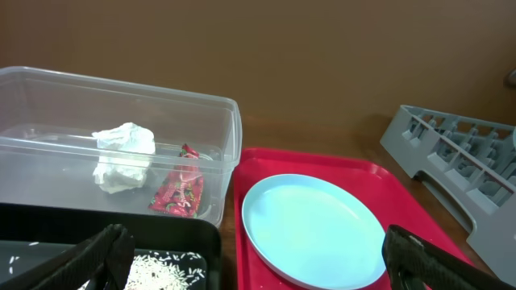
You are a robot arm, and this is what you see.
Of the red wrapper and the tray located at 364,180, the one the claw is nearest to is the red wrapper.
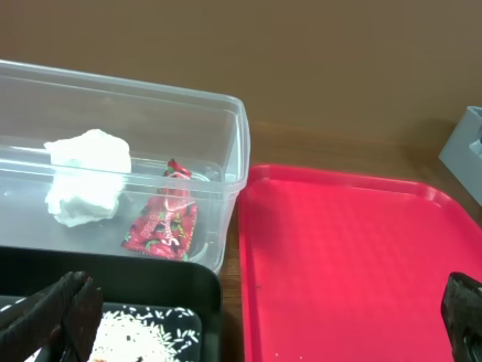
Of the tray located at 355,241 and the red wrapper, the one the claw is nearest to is the red wrapper.
